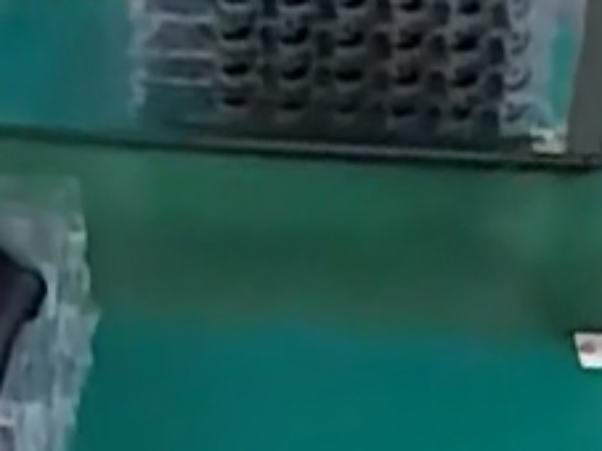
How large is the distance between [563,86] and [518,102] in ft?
0.424

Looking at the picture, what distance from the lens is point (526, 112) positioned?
4.805 ft

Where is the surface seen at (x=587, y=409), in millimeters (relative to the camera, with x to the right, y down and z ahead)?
(203, 131, 1133)

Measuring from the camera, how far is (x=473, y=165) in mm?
1431

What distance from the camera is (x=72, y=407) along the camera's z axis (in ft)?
3.258

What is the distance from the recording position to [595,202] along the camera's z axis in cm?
138.9

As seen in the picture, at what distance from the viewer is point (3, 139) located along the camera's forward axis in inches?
54.43

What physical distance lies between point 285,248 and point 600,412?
0.299 meters

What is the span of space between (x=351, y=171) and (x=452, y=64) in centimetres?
18.1

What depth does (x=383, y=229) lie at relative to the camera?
1.330 metres

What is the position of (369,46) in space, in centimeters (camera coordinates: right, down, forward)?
(6.1, -15.7, 140.9)

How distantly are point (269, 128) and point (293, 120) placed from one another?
0.022 m

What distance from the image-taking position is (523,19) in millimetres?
1485

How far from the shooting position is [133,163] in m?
1.400

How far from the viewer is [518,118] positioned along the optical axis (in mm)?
1470

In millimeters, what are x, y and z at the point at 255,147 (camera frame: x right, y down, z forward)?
(-38, -67, 1380)
